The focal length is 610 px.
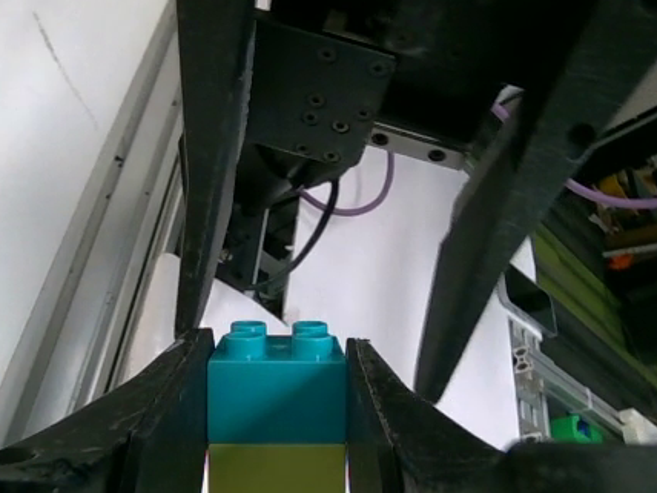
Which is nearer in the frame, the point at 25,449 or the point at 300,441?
the point at 25,449

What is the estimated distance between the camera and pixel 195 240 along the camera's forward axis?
15.7 cm

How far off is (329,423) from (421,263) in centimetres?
60.3

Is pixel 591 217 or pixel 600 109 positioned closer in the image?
pixel 600 109

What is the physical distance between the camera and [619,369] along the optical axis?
3348 mm

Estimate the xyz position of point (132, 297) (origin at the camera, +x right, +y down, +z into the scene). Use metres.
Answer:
(-0.143, 0.037, 0.435)

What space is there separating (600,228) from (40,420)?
4604 millimetres

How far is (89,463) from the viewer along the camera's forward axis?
67 millimetres

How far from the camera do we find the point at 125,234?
450mm

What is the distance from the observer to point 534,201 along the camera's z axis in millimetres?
155

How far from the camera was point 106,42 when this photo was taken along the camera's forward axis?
496 mm

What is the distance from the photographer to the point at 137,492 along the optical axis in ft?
0.244

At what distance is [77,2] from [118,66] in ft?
0.197

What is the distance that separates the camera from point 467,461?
0.074m

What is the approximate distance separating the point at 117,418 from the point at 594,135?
12.6 cm

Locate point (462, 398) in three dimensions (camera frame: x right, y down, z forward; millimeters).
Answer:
(150, 171, 673)

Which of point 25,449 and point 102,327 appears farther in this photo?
point 102,327

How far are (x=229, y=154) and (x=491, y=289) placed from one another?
0.077 metres

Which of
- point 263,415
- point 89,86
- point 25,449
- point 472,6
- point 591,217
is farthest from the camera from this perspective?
point 591,217

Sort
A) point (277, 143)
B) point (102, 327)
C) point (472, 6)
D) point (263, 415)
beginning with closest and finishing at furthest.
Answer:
point (263, 415) → point (472, 6) → point (277, 143) → point (102, 327)

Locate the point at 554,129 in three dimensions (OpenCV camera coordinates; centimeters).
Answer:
(5.4, -2.8, 14.9)

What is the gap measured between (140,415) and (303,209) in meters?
0.521

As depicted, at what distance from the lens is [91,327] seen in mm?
397
